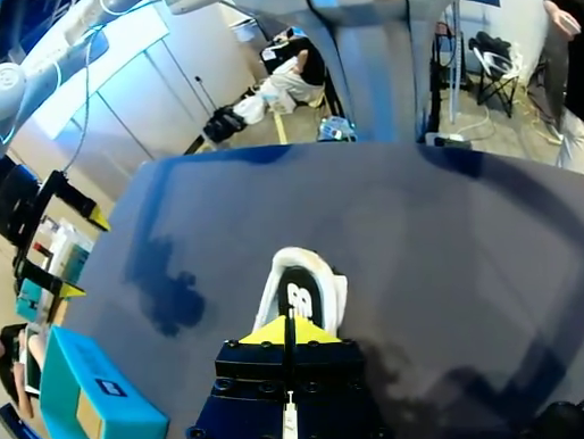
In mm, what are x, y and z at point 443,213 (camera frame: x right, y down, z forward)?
(250, -12, 340)

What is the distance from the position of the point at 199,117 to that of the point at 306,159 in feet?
7.090

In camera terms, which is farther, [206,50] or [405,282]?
[206,50]

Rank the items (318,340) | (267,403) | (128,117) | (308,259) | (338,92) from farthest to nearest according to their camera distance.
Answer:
(128,117), (338,92), (308,259), (318,340), (267,403)

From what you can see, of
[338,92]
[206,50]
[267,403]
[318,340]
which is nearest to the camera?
[267,403]

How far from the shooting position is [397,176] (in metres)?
0.410

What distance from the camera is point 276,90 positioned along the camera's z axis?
6.556 feet

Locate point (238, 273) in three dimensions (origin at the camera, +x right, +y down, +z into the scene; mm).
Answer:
(-94, 94, 407)

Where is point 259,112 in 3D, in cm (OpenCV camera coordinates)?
(-32.3, -107.7, 222.9)

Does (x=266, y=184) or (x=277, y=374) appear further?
(x=266, y=184)

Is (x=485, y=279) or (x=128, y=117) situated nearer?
(x=485, y=279)

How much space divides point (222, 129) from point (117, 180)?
1117 millimetres

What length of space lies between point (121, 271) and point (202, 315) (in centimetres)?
34.9

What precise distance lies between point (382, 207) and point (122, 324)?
0.618m

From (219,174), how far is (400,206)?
0.434 metres

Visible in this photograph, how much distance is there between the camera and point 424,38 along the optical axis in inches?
18.13

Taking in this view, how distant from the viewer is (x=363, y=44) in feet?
1.667

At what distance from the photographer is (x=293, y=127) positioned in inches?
77.98

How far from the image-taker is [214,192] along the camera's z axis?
55.5 cm

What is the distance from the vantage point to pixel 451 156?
1.286 ft

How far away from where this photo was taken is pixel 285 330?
99mm

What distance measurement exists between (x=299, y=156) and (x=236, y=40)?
8.655 ft

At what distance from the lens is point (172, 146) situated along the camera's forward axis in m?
2.052
